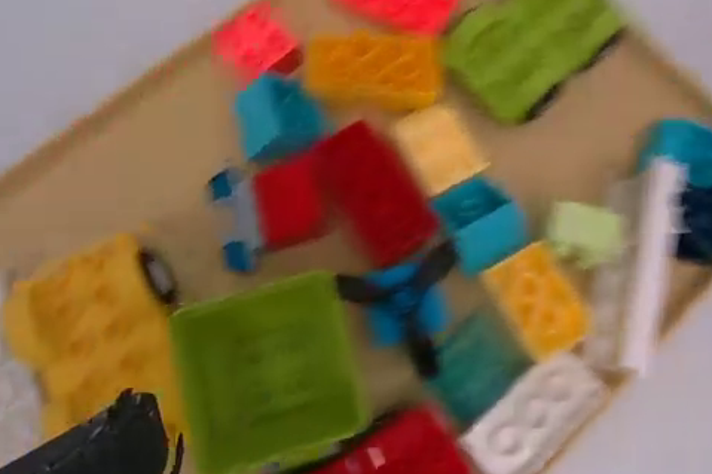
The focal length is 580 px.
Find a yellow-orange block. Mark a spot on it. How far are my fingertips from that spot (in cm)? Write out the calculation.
Where the fingertips would meet: at (440, 425), depth ~ 9.5 cm
Yellow-orange block: at (537, 299), depth ~ 26.4 cm
Forward = object depth - fingertip depth = 26.4 - 9.5 = 16.9 cm
Right of the fingertips ~ 4.5 cm
Down from the fingertips ~ 0.4 cm
Distance = sqrt(forward**2 + right**2 + down**2) = sqrt(16.9**2 + 4.5**2 + 0.4**2) = 17.5 cm
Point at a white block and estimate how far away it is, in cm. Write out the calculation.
Location: (534, 419)
Edges: (483, 471), (587, 367)
Apparent span = sqrt((587 - 483)**2 + (471 - 367)**2) = 147 px
Physical span ~ 6.6 cm
Depth = focal length * physical span / apparent span = 580 * 6.6 / 147 = 26.0 cm
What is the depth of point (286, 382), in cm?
25.1
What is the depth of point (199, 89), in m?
0.30
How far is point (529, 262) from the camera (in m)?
0.27
